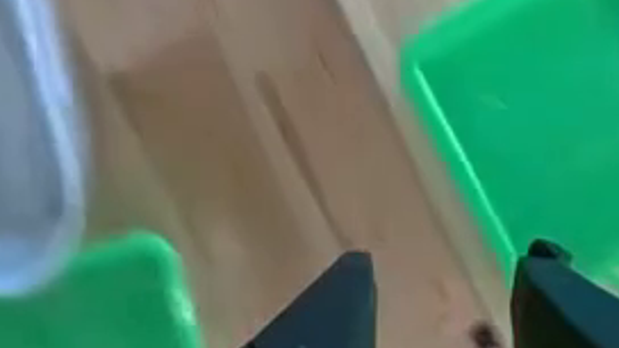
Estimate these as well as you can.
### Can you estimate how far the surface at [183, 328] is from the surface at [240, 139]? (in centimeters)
7.2

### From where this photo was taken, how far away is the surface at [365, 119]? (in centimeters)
27.5

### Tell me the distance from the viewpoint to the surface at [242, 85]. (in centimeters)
26.5

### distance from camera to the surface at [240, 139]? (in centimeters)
26.8

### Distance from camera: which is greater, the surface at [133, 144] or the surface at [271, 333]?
surface at [133, 144]

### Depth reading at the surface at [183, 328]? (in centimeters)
27.5

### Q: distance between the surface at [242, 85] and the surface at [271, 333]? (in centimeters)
19.5

